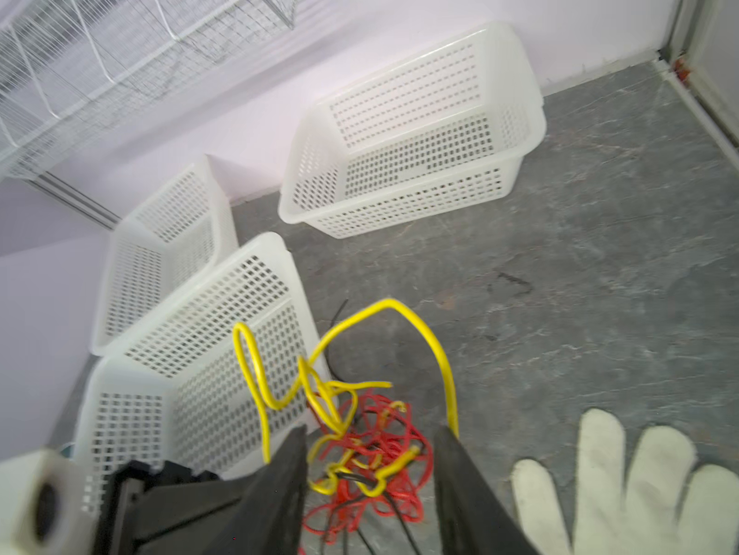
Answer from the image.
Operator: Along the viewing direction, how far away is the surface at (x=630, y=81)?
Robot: about 16.6 in
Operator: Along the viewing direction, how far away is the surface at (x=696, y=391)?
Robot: about 10.3 in
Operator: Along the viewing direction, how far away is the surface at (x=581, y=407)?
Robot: about 11.4 in
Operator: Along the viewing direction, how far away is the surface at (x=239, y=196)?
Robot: about 29.3 in
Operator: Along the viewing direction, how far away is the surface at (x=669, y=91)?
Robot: about 15.4 in
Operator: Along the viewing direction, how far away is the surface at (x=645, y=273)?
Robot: about 12.4 in
